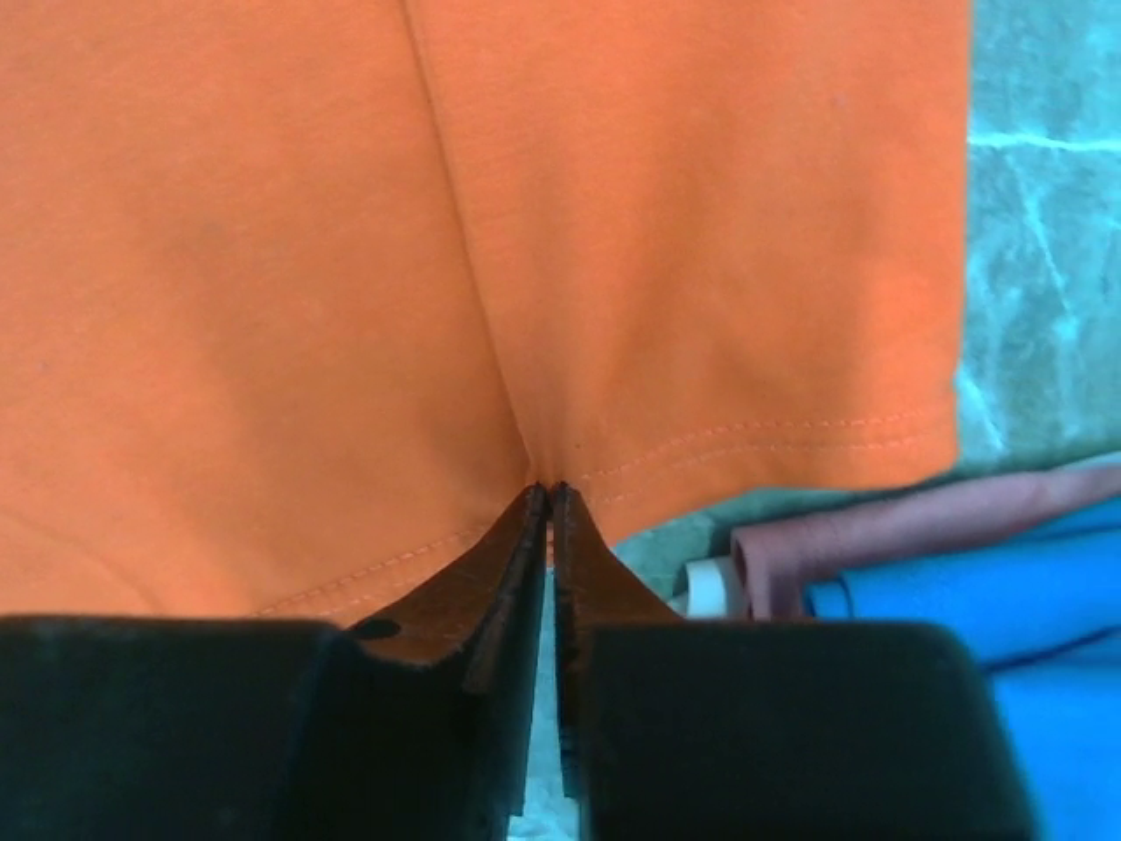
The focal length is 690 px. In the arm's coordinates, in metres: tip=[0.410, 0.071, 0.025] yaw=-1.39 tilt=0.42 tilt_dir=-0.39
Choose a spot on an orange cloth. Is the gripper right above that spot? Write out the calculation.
Orange cloth: at (356, 270)
Spot straight below the gripper: (544, 486)
Error right in the picture ≈ -0.032 m
Error up in the picture ≈ 0.051 m
Picture right, in the arm's axes = (cos(yaw), sin(yaw)) = (cos(-1.39), sin(-1.39)) = (0.180, -0.984)
Picture up, in the arm's axes = (-sin(yaw), cos(yaw)) = (0.984, 0.180)
Move = error right × picture right + error up × picture up = -0.032 × (0.180, -0.984) + 0.051 × (0.984, 0.180) = (0.044, 0.041) m
Target = tip + move = (0.410, 0.071) + (0.044, 0.041) = (0.454, 0.112) m
Length of the move = √(0.044² + 0.041²) = 0.060 m
Lined up (within 0.02 m)? 0.060 ≥ 0.02, so no
